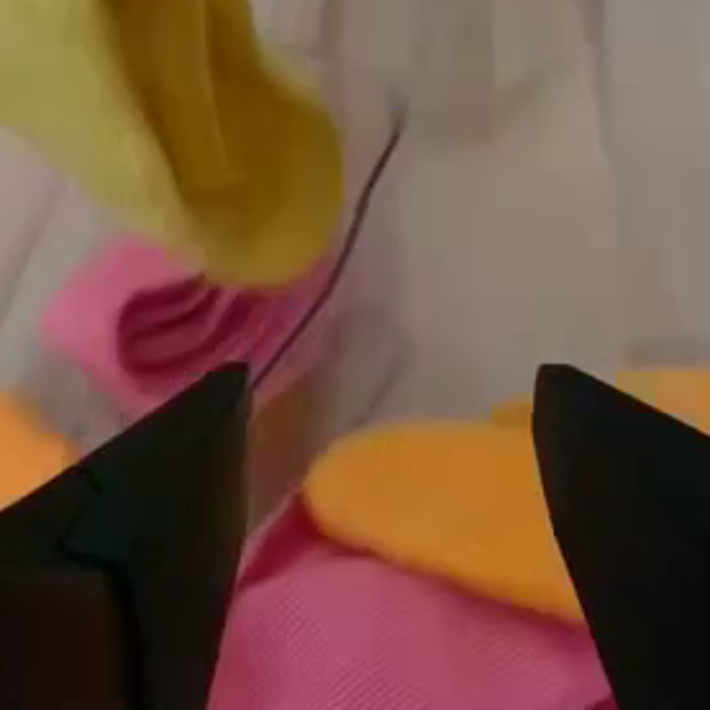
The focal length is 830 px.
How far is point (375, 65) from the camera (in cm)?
41.9
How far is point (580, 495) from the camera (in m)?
0.09
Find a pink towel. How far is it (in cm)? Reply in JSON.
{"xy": [149, 324], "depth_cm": 26.2}
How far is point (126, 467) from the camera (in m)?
0.07
